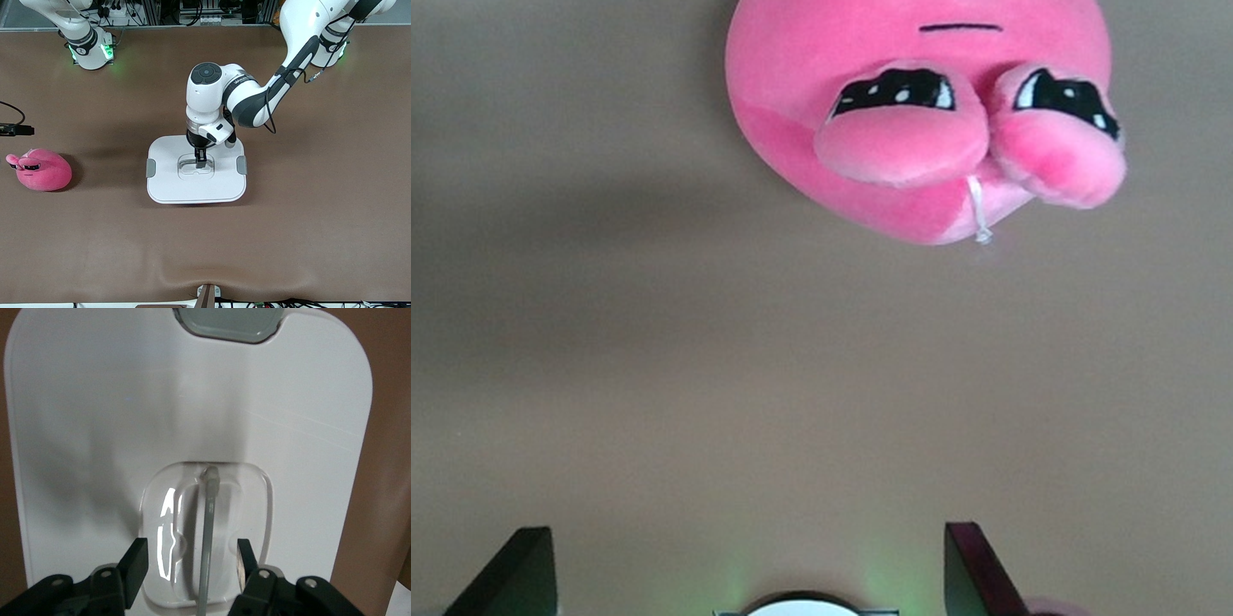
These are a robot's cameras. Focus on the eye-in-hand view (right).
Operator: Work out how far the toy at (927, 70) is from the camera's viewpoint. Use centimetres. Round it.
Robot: In this image, the depth of the toy at (927, 70) is roughly 25 centimetres.
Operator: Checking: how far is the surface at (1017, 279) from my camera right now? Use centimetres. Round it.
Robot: The camera sees the surface at (1017, 279) at a depth of 47 centimetres.
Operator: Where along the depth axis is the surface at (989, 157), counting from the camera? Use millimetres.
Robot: In this image, the depth of the surface at (989, 157) is roughly 276 millimetres.
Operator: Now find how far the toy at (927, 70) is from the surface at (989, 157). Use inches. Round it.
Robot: Taking depth into account, the surface at (989, 157) and the toy at (927, 70) are 2 inches apart.
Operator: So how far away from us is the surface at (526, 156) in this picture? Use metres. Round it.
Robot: The surface at (526, 156) is at a depth of 0.42 metres.
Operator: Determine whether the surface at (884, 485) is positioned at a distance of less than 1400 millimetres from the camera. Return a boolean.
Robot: True
